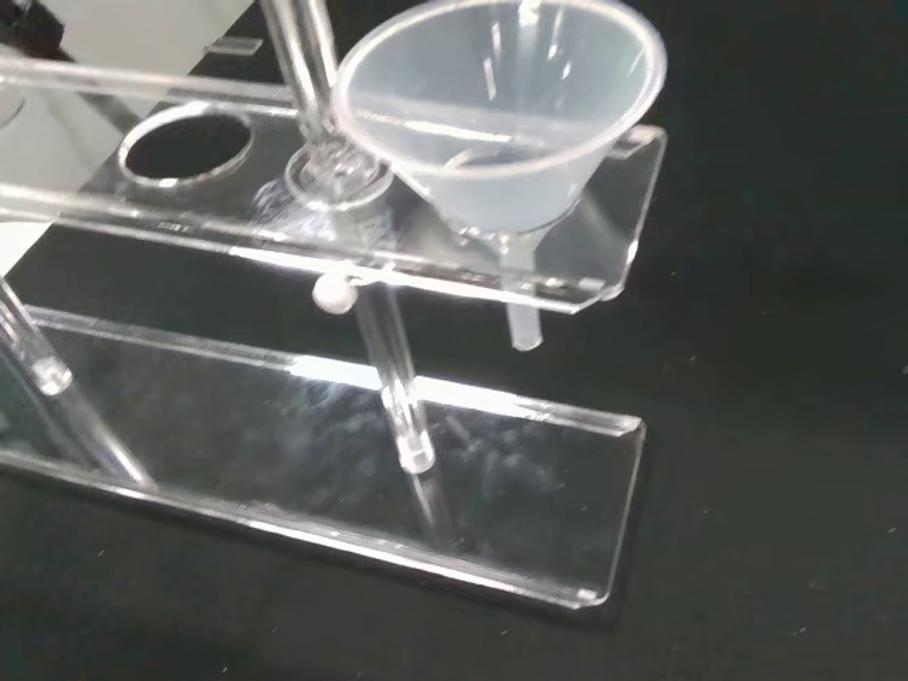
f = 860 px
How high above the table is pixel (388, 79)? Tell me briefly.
Measured up from the table, pixel (388, 79) is at 8.1 inches.
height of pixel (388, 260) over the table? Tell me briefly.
Pixel (388, 260) is 7.0 inches above the table.
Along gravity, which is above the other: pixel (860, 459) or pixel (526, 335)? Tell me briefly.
Of pixel (860, 459) and pixel (526, 335), pixel (526, 335) is higher.
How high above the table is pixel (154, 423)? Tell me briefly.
Measured up from the table, pixel (154, 423) is at 0.0 inches.
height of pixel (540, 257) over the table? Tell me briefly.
Measured up from the table, pixel (540, 257) is at 7.0 inches.
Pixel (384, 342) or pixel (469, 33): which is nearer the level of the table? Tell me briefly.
Of pixel (384, 342) and pixel (469, 33), pixel (384, 342) is lower.
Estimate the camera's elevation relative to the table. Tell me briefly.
The lens's height over the table is 13.3 inches.
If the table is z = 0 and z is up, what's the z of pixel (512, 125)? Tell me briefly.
Measured up from the table, pixel (512, 125) is at 7.3 inches.
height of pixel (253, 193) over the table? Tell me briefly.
Relative to the table, the height of pixel (253, 193) is 7.1 inches.
